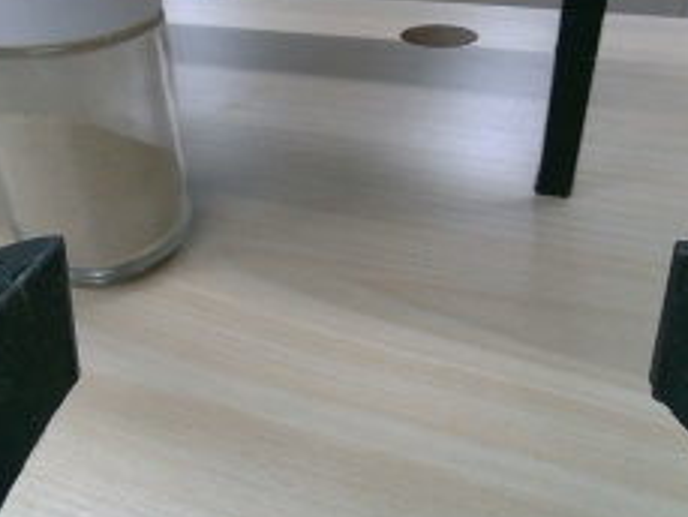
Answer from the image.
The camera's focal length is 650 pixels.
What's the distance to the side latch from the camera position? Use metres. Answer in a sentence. I'd need a view that shows the side latch, and this one doesn't.
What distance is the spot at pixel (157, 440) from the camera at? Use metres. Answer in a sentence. The distance between the camera and the spot at pixel (157, 440) comes out to 0.194 meters.
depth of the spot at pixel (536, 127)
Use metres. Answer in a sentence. In this image, the depth of the spot at pixel (536, 127) is roughly 0.385 meters.
